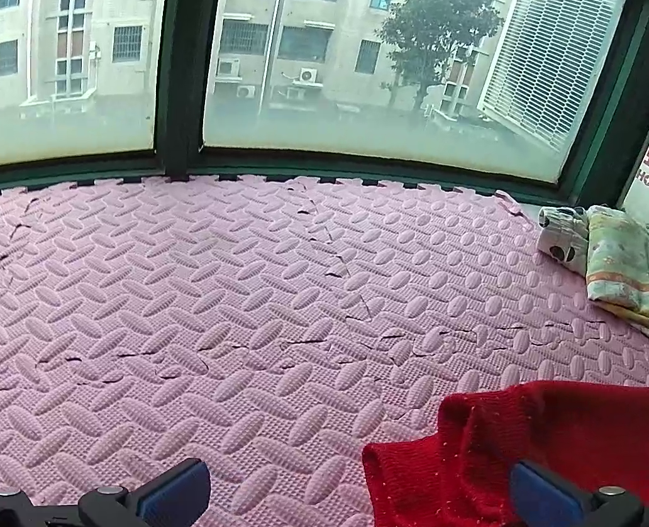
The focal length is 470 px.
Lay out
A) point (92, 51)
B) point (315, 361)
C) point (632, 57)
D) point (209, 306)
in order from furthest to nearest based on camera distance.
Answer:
point (632, 57) > point (92, 51) > point (209, 306) > point (315, 361)

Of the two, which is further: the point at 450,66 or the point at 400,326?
the point at 450,66

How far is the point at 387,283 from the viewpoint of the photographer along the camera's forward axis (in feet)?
1.280

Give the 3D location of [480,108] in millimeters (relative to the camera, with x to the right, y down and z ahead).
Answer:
(215, -228, 616)

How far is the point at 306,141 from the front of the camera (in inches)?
23.26

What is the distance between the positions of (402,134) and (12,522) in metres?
0.615

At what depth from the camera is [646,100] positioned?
0.581 meters

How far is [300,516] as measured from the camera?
203mm

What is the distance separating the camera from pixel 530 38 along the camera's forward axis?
0.564 meters

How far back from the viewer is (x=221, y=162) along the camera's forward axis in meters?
0.550

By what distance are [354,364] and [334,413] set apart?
46 millimetres

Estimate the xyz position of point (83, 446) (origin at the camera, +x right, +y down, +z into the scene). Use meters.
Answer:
(-0.133, 0.092, 0.216)

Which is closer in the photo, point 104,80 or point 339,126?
point 104,80

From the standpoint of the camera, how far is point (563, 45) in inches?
22.68

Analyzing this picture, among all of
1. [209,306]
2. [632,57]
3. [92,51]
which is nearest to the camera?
[209,306]

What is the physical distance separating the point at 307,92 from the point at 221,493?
475 mm

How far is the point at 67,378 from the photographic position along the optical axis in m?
0.253

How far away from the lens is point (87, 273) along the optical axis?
341 millimetres

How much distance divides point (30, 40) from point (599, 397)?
627 mm

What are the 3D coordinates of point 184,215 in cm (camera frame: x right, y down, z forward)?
(-13.4, -4.9, 43.5)

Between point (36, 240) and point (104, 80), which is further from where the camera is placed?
point (104, 80)

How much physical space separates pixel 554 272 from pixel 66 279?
47.3cm

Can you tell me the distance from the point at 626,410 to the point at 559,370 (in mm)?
118
